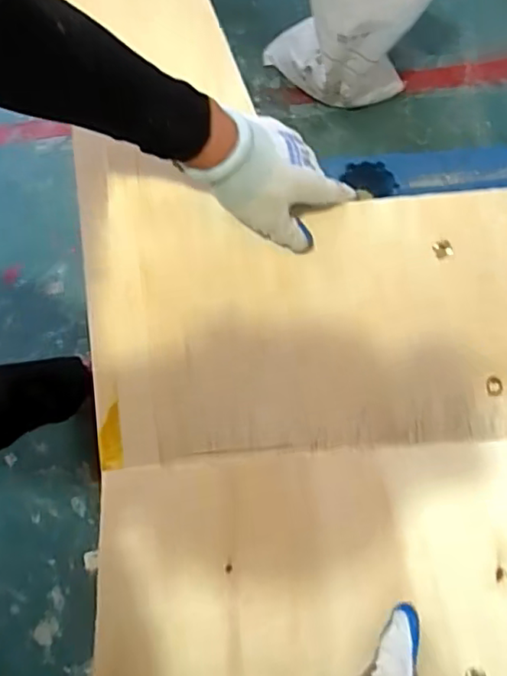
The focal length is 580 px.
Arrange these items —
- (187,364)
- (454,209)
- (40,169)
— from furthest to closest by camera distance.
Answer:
1. (40,169)
2. (187,364)
3. (454,209)

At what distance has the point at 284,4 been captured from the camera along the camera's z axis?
4.357 ft

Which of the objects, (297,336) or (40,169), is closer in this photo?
(297,336)

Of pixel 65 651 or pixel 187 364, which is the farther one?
pixel 65 651

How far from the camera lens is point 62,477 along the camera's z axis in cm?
137.5

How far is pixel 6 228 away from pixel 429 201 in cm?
113.4

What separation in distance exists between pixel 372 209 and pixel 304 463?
0.233 meters

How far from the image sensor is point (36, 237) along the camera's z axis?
53.50 inches

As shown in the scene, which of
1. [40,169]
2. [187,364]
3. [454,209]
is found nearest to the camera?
[454,209]

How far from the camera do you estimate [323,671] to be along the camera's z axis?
0.523 m

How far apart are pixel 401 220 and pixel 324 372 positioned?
0.510ft

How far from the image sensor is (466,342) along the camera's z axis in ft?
1.739

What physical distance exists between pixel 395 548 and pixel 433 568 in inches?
1.31

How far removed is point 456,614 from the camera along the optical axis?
52.1cm

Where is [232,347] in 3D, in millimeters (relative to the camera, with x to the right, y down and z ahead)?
(-18, 3, 550)

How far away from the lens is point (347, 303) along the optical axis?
21.14 inches

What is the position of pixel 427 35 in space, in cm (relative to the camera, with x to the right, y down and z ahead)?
(42.7, -74.0, 128.7)

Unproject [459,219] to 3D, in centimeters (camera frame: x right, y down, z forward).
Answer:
(18.8, -10.8, 50.8)

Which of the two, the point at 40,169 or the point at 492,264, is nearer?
the point at 492,264

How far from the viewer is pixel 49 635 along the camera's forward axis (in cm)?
136.2

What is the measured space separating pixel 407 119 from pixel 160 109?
1119 millimetres

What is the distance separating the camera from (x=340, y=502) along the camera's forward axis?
543 mm

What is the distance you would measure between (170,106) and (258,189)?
0.097 m
